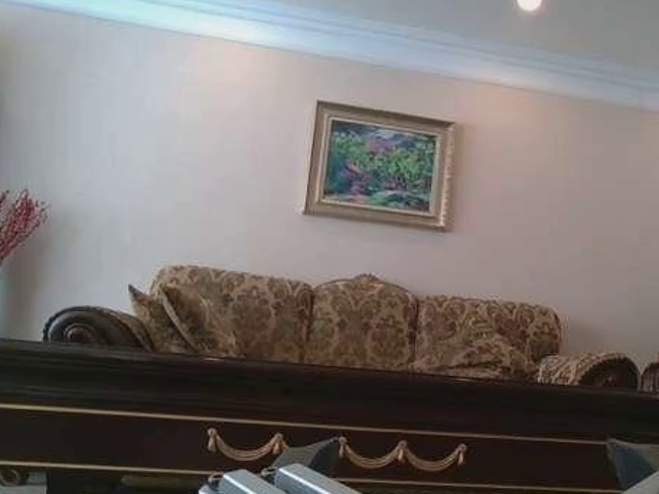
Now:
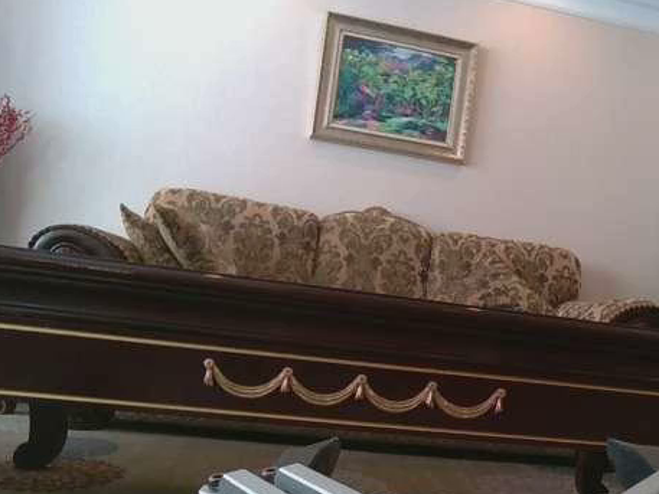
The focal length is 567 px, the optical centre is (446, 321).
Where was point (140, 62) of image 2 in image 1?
[146, 152]
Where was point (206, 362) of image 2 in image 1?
[209, 431]
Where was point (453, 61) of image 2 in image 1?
[433, 138]
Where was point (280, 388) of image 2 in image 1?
[272, 451]
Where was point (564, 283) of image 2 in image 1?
[545, 338]
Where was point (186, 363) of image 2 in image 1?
[190, 433]
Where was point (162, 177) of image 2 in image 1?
[165, 258]
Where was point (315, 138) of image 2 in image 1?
[307, 214]
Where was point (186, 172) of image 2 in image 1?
[187, 251]
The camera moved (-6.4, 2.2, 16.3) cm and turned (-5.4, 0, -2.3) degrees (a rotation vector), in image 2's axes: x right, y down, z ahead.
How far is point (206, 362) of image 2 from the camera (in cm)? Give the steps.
Match in image 1: (209, 431)
Lens distortion: small
Corrected for the turn = (209, 431) rotated by (5.4, 0, 2.3) degrees = (209, 367)
Parallax in y = 367 - 362 = 5 px, too small to triangulate
Depth ≈ 82.1 cm
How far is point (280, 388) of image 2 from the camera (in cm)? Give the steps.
Match in image 1: (272, 451)
Lens distortion: small
Corrected for the turn = (272, 451) rotated by (5.4, 0, 2.3) degrees = (271, 389)
Parallax in x = 271 - 280 = -9 px, too small to triangulate
Depth ≈ 84.2 cm
